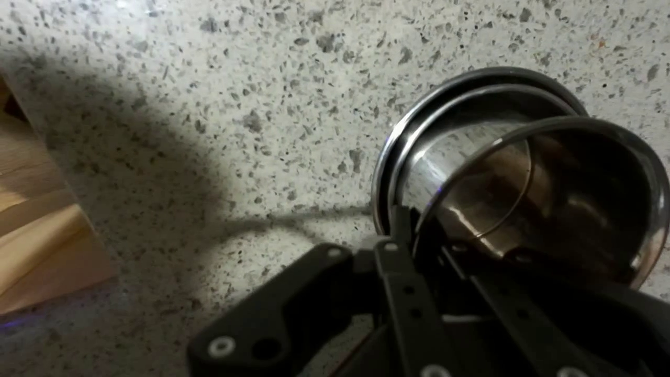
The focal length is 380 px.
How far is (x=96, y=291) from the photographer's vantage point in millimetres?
235

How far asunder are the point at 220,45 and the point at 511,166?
0.174 m

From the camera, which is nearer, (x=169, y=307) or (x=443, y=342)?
(x=443, y=342)

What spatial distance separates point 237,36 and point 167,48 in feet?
0.118

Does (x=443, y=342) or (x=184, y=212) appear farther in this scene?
(x=184, y=212)

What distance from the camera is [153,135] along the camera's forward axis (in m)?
0.210

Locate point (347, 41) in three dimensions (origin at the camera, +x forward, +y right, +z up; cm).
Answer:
(20.7, 0.5, 8.0)

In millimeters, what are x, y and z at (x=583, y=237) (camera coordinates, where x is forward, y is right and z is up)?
(191, 122, -24)

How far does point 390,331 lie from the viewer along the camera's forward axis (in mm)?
86

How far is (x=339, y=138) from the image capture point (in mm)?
223

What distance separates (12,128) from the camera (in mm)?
203

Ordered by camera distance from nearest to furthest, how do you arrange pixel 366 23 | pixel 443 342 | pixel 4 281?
pixel 443 342 < pixel 366 23 < pixel 4 281

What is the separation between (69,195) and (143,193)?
42 mm

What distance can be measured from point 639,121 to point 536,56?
85 mm

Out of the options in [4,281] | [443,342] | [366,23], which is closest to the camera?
[443,342]

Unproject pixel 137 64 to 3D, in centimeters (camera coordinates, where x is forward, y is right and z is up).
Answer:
(19.9, -10.3, 6.5)

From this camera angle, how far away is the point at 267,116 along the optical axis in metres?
0.214

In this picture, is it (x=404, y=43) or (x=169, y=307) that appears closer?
(x=404, y=43)

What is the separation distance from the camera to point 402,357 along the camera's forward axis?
0.239 ft

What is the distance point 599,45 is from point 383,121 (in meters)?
0.133

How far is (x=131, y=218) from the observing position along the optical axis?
223mm

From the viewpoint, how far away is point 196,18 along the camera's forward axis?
0.641ft

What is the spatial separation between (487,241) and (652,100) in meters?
0.136
